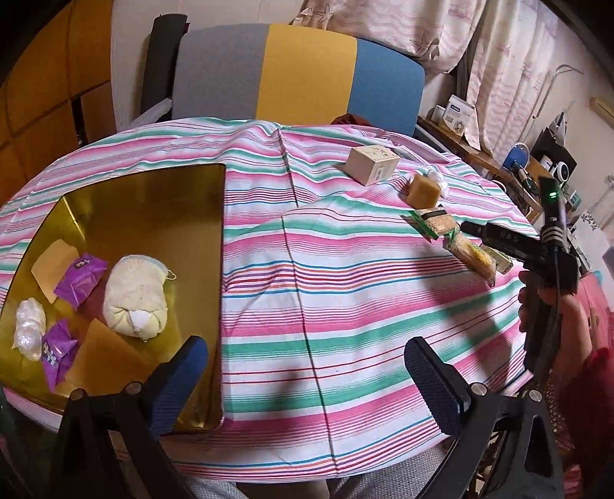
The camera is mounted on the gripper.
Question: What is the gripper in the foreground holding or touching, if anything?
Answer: Nothing; its fingers are open and empty.

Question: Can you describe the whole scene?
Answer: A table covered in a pink, green and white striped cloth has a gold tray on the left holding purple packets, tan items and a cream cloth bundle. A small box and some wrapped items lie on the far right side of the table, where a hand holds a black gripper-like device. Behind the table are a grey, yellow and blue chair back and pale patterned curtains.

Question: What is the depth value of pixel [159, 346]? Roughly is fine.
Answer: Looks like 168 millimetres.

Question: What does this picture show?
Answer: It shows a table with a striped cloth, a gold tray of small items on the left, and several packets and a box on the right, with black gripper fingers in the foreground.

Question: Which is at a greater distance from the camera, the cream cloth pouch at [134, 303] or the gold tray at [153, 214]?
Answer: Probably the gold tray.

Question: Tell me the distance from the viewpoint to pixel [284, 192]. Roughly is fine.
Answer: Its depth is about 314 millimetres.

